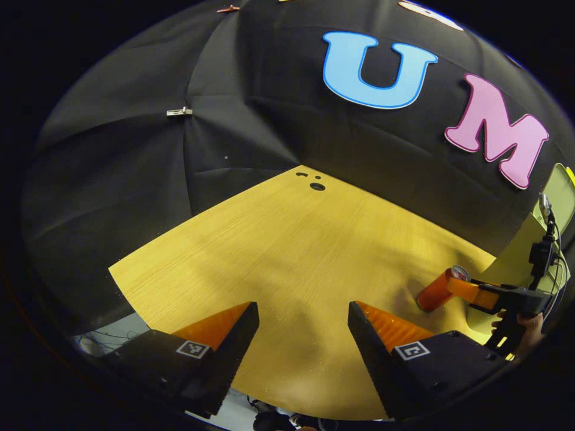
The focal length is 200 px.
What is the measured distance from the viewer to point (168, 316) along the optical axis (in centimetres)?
20.7

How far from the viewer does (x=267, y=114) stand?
664mm

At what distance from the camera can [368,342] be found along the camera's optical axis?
0.085 meters

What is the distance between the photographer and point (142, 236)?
26.54 inches

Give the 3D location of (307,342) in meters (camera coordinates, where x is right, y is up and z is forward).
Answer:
(0.026, -0.210, 0.221)

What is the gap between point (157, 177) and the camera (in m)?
0.624

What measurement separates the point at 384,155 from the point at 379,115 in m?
0.154

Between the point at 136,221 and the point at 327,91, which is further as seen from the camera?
the point at 136,221

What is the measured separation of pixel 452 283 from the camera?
0.723 feet

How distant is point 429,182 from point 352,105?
373 mm

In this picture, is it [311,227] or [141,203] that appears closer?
[311,227]

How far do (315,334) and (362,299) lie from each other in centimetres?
12.1

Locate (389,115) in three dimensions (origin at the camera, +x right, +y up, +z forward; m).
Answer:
(0.293, 0.345, 0.439)

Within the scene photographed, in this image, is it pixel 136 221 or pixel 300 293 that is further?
pixel 136 221

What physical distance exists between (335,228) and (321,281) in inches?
7.40

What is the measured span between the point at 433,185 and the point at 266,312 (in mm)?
621

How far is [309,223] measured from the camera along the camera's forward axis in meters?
0.476

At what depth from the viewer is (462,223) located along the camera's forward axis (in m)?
0.468

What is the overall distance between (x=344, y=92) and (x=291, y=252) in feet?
1.809

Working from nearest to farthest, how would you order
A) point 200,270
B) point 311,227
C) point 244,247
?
point 200,270, point 244,247, point 311,227

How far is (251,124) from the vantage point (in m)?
0.686

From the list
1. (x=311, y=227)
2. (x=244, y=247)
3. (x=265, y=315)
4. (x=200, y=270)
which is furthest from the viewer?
(x=311, y=227)

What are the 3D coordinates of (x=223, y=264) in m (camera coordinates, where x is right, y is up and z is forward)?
(-0.117, -0.099, 0.324)
